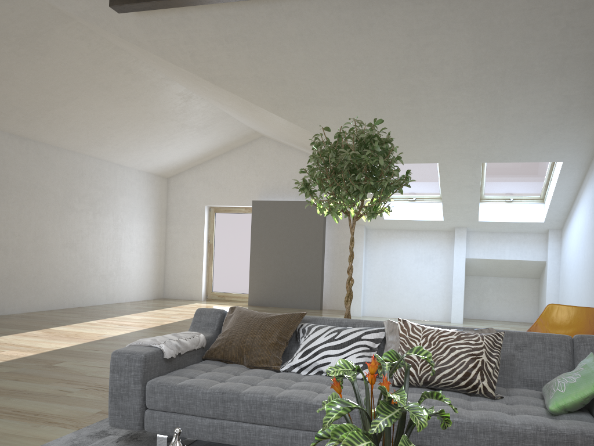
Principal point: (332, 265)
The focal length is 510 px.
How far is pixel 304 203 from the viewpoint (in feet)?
35.0

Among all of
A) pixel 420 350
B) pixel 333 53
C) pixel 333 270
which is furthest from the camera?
pixel 333 270

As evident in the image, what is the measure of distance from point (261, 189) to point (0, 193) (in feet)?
16.3

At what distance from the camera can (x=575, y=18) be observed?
4.79 metres

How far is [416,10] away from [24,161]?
6.53 m

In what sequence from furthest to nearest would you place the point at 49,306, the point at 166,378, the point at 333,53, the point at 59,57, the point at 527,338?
1. the point at 49,306
2. the point at 59,57
3. the point at 333,53
4. the point at 527,338
5. the point at 166,378

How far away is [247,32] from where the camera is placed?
5.51 meters

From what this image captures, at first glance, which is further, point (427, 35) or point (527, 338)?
point (427, 35)

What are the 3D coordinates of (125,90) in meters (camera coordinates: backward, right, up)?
(-7.71, -3.10, 2.63)

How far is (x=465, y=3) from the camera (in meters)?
4.81

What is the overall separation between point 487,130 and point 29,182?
23.0 ft

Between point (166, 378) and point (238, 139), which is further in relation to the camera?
point (238, 139)

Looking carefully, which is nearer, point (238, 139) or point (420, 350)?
point (420, 350)

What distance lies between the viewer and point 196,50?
5877 millimetres

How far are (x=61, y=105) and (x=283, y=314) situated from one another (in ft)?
20.9

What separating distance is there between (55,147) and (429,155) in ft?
20.4

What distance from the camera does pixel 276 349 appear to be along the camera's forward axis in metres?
2.97

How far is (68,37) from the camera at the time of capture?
244 inches

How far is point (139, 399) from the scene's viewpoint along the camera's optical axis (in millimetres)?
2577

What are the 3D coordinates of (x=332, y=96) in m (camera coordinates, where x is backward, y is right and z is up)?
(-6.31, -0.01, 2.07)

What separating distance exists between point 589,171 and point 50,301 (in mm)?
8634

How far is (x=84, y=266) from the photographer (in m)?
9.45

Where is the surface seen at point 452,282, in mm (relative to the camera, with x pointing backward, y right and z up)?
(-9371, 2176, -305)
